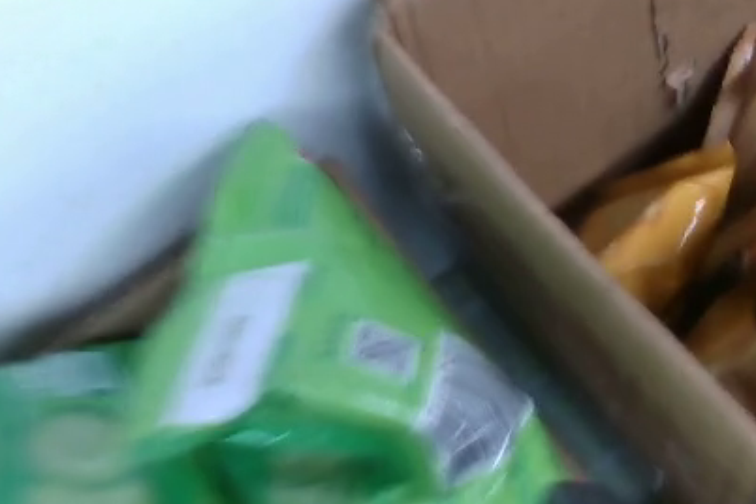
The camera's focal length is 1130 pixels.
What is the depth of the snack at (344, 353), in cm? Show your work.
Actual span ≈ 8.8 cm
Endpoints: (188, 280), (513, 432)
Span in pixels = √((513 − 188)² + (432 − 280)²) = 359 px
Distance = focal length × actual span / span in pixels = 1130 × 8.8 / 359 = 27.7 cm
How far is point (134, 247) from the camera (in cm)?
34.1
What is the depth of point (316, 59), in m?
0.320
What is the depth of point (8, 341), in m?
0.344
